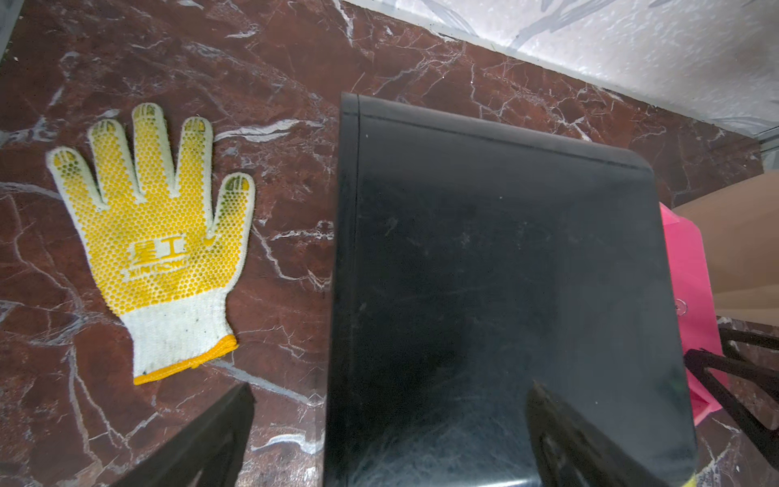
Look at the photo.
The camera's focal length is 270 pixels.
the yellow work glove depth along approach from fingertips - 0.152 meters.
the yellow work glove side relative to gripper (left/right) - Left.
